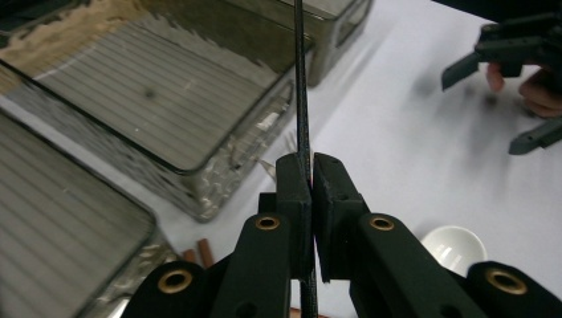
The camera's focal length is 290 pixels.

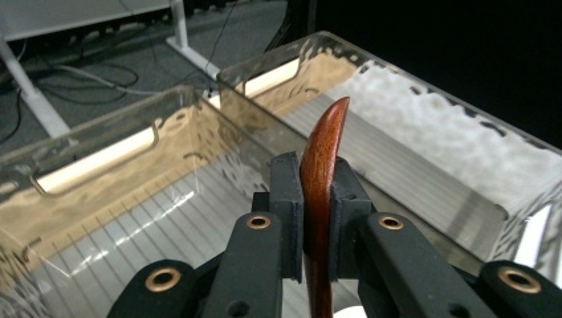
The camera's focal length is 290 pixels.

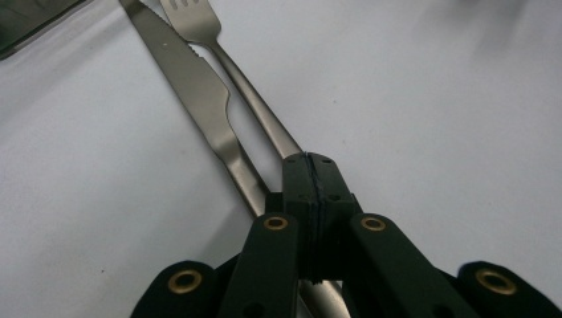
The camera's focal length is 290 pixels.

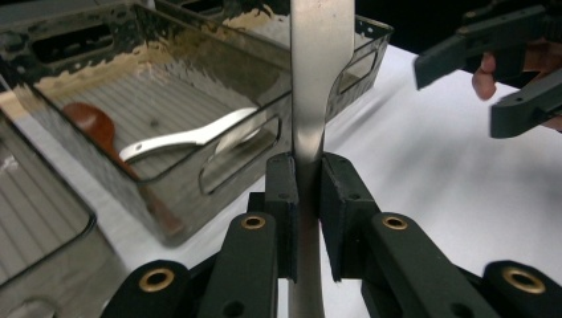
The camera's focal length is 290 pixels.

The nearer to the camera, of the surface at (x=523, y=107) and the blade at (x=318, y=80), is the blade at (x=318, y=80).
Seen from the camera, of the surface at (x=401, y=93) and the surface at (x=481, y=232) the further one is the surface at (x=401, y=93).
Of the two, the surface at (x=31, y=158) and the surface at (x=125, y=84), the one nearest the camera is the surface at (x=31, y=158).
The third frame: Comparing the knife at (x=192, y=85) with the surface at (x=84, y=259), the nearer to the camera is the surface at (x=84, y=259).
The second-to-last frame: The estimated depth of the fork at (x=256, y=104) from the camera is 12.9 cm.
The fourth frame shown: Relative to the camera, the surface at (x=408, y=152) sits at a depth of 30.1 cm.
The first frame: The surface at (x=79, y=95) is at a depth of 27.1 cm.
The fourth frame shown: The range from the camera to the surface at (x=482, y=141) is 32.2 cm.
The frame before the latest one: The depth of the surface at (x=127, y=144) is 12.1 cm.
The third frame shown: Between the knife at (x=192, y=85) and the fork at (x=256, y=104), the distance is 3.1 cm.
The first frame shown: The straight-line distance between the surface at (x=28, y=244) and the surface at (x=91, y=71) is 17.6 cm.
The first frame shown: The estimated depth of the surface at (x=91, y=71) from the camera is 28.9 cm.
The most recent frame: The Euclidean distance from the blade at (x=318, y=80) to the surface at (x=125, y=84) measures 32.6 cm.
